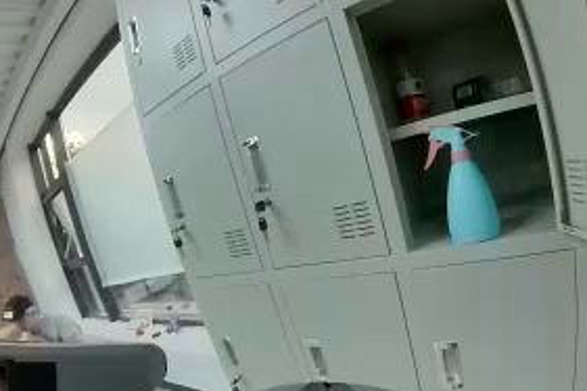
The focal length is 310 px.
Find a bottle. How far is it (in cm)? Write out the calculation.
Location: (466, 187)
Opposite edges: (453, 126), (477, 243)
Size in pixels = √((477 − 453)² + (243 − 126)²) = 119 px
Real size ≈ 18.9 cm
Distance from the camera = focal length × real size / size in pixels = 310 × 18.9 / 119 = 49.2 cm
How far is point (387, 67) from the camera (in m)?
0.711
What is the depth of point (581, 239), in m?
0.391
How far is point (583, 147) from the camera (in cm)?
32.4
